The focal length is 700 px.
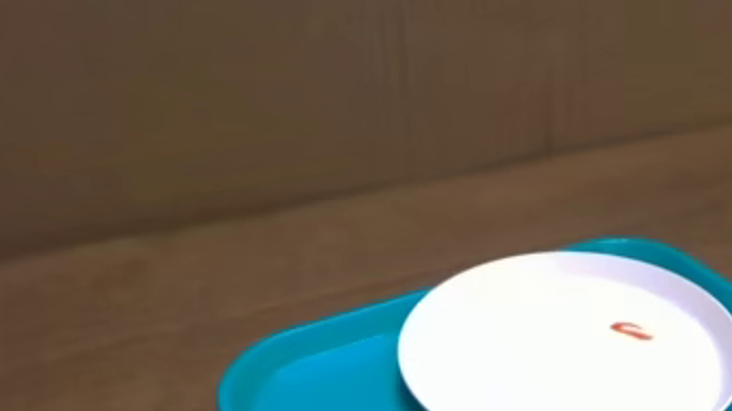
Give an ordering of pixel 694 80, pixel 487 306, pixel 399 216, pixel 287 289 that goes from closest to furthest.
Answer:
pixel 487 306 → pixel 287 289 → pixel 399 216 → pixel 694 80

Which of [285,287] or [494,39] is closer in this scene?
[285,287]

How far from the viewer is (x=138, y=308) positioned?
0.51 meters

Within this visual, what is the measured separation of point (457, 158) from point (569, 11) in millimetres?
167

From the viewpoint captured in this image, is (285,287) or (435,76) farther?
(435,76)

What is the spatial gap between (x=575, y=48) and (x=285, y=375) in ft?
1.35

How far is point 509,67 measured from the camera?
628 millimetres

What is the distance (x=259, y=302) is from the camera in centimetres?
49.2

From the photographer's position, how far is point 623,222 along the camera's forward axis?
0.53 m

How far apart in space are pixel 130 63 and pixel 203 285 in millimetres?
178

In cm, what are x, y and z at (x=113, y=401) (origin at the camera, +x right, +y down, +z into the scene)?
(-13.9, 11.0, 41.4)

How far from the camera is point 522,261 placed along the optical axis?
442mm

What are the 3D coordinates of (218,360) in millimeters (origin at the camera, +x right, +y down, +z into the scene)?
(-86, 93, 434)

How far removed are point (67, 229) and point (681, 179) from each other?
1.695ft

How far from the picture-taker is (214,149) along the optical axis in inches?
23.82

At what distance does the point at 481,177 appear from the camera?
2.114 feet

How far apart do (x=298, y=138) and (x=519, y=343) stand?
29.7 centimetres

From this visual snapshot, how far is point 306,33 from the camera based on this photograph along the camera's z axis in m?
0.58

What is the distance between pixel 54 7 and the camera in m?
0.54

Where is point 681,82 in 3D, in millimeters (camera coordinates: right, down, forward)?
(319, -126, 673)

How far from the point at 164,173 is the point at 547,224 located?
12.31 inches

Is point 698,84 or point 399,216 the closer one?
point 399,216

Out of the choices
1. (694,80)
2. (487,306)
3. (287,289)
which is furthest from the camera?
(694,80)
